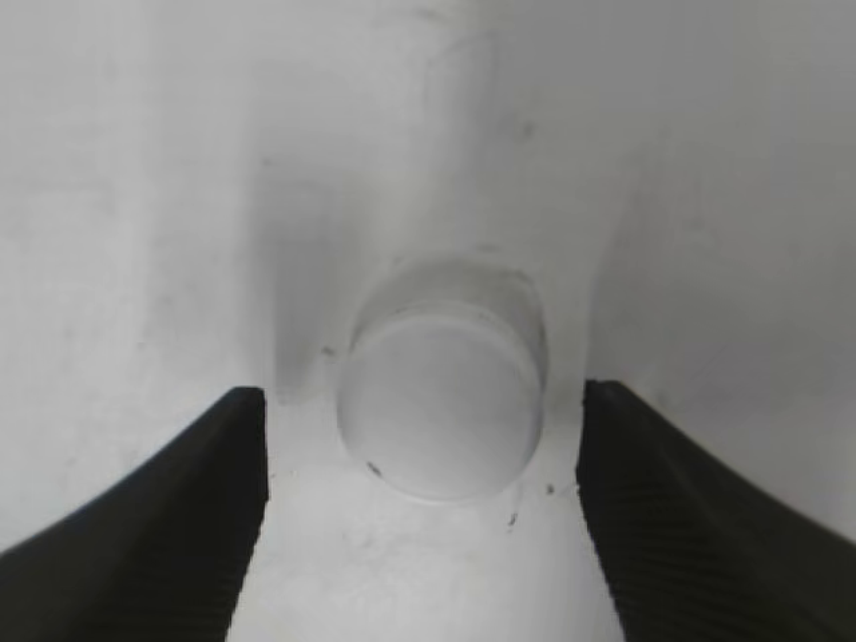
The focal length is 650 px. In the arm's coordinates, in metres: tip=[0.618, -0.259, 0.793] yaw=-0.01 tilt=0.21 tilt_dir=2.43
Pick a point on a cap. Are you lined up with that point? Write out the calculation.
Cap: pixel (442, 403)
Where the gripper would land: (426, 428)
Error right in the picture ≈ 0.003 m
Error up in the picture ≈ 0.005 m
Picture right, in the arm's axes = (cos(yaw), sin(yaw)) = (cos(-0.01), sin(-0.01)) = (1.000, -0.010)
Picture up, in the arm's axes = (-sin(yaw), cos(yaw)) = (0.010, 1.000)
Move = error right · picture right + error up · picture up = 0.003 · (1.000, -0.010) + 0.005 · (0.010, 1.000) = (0.003, 0.005) m
Goal = tip + move = (0.618, -0.259) + (0.003, 0.005) = (0.621, -0.254) m
Length of the move = √(0.003² + 0.005²) = 0.006 m
Lined up (within 0.02 m)? 0.006 < 0.02, so yes
